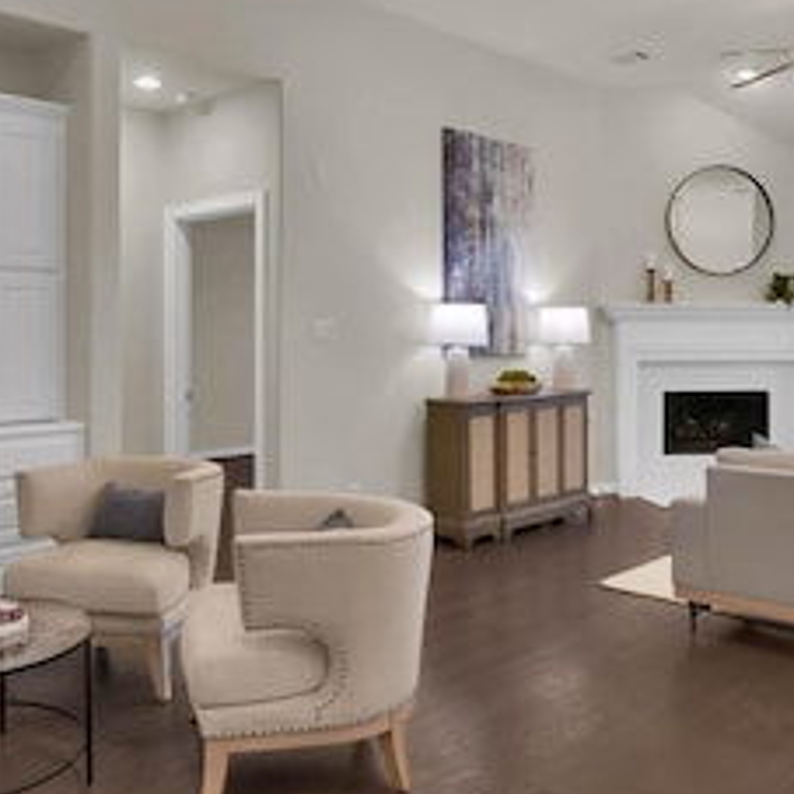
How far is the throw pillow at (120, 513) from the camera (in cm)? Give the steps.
Edges: (89, 513), (164, 513)
Actual size ≈ 29.8 cm
Apparent size = 164 - 89 = 75 px
Focal length ≈ 990 px
Depth = focal length · actual size / apparent size = 990 · 29.8 / 75 = 393.4 cm
